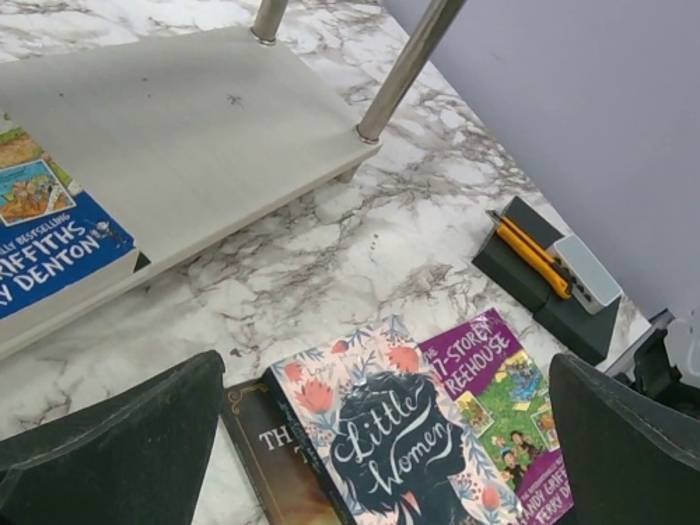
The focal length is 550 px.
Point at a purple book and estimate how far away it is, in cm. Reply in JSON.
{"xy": [494, 381], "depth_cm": 53.7}
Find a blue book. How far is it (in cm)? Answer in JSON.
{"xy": [39, 248], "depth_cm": 30.4}
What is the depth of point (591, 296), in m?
0.69
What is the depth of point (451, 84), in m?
0.96
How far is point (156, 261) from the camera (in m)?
0.38
